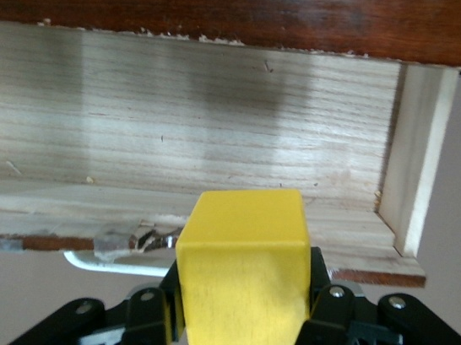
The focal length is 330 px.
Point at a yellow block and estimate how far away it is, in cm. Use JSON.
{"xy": [242, 245], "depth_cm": 11.6}
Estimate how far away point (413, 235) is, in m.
0.213
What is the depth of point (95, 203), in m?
0.221
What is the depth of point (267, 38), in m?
0.149
